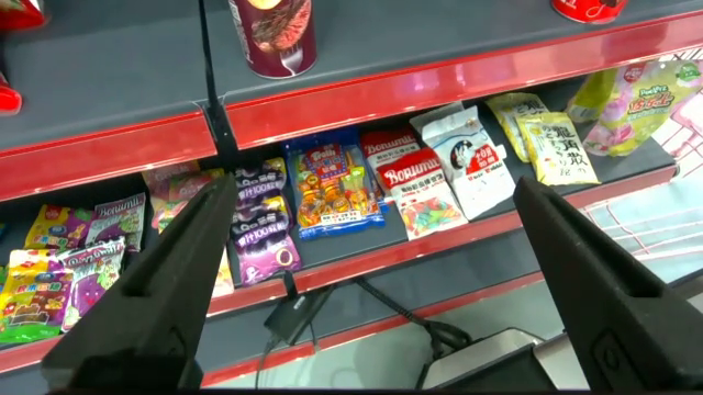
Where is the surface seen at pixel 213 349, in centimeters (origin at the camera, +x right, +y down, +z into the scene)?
(-36.4, 38.2, 94.5)

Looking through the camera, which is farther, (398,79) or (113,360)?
(398,79)

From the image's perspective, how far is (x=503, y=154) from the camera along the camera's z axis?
2.523ft

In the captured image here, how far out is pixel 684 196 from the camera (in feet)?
4.09

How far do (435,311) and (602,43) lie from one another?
0.87m

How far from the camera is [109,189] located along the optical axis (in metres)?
0.76

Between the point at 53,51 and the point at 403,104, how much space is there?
34.6cm

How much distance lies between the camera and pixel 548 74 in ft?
1.18

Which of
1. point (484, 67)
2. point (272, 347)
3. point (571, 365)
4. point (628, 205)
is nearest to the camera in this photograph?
point (571, 365)

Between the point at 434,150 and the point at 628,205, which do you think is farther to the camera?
the point at 628,205

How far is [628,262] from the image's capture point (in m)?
0.09

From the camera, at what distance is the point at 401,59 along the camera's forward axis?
12.85 inches

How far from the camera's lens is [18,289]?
0.65 m

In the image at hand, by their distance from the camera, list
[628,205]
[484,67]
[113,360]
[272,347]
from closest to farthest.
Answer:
1. [113,360]
2. [484,67]
3. [272,347]
4. [628,205]

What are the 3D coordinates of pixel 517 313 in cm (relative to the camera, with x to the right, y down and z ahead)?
(53.2, 34.4, 113.6)

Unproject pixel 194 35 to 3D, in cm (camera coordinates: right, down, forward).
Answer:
(-15.6, -17.0, 35.5)

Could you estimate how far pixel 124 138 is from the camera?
11.66 inches

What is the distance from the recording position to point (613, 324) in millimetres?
80

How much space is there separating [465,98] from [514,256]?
911 millimetres

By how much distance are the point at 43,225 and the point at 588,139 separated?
115.4 centimetres

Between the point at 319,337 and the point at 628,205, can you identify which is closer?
the point at 319,337

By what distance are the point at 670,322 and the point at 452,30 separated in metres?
0.34

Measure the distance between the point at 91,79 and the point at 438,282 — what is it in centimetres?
97.5
